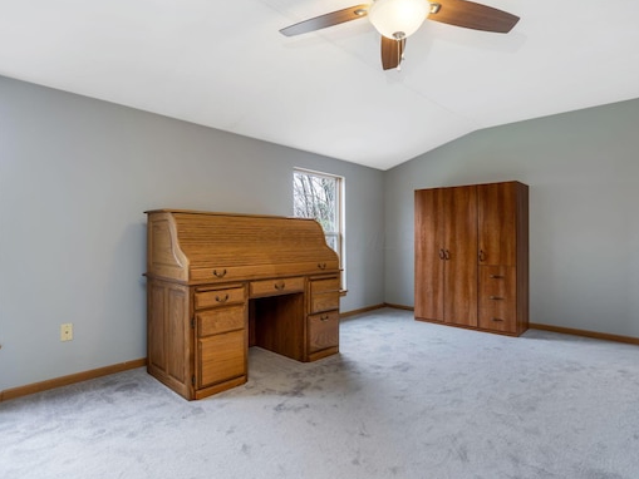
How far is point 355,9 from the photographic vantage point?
1.80 meters

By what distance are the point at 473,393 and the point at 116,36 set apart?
3273 millimetres

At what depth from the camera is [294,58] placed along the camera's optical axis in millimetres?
2722

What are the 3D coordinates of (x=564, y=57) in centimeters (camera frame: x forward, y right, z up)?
(280, 191, 142)

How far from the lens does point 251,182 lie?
3.90 metres

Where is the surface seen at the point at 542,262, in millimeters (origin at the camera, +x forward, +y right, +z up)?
(4167, 2589, -269)

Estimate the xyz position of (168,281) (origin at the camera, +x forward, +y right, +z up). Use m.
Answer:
(2.74, -1.08, -0.30)

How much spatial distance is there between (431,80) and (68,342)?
3577mm

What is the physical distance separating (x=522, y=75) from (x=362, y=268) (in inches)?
118

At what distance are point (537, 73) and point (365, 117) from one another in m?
1.57

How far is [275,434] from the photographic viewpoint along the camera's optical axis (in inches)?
81.3

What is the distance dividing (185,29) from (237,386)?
7.88ft

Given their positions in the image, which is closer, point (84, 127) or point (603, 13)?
point (603, 13)

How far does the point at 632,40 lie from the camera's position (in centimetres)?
257

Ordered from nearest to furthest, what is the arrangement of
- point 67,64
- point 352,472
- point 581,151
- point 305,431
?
point 352,472 → point 305,431 → point 67,64 → point 581,151

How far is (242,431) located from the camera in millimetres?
2103

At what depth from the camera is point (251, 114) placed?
3.44m

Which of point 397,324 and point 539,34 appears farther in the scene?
point 397,324

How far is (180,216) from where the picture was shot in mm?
2718

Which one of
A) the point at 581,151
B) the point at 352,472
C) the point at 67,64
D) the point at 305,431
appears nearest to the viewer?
the point at 352,472

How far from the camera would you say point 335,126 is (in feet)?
12.7

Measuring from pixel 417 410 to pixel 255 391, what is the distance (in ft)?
3.65

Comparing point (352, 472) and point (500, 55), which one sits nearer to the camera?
point (352, 472)
